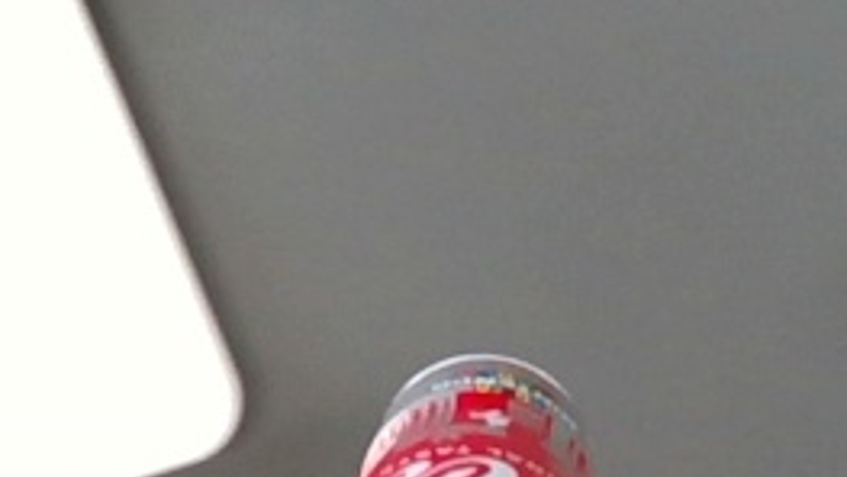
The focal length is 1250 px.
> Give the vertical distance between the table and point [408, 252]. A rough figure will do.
approx. 0 in
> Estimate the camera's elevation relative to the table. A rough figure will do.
approx. 21 in
